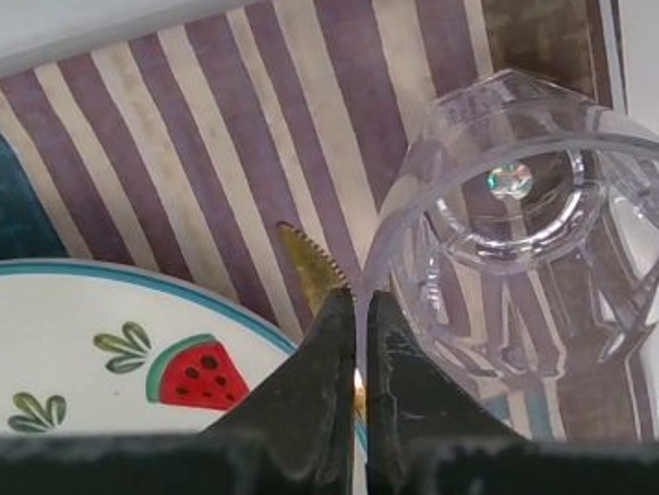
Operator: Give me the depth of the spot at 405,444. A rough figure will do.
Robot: Estimated at 0.07 meters.
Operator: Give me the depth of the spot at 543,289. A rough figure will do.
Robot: Estimated at 0.22 meters.
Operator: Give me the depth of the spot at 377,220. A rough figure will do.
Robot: Estimated at 0.23 meters.
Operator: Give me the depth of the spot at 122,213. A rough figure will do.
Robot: Estimated at 0.23 meters.
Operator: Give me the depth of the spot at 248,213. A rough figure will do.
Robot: Estimated at 0.23 meters.
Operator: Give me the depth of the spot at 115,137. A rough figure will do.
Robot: Estimated at 0.21 meters.
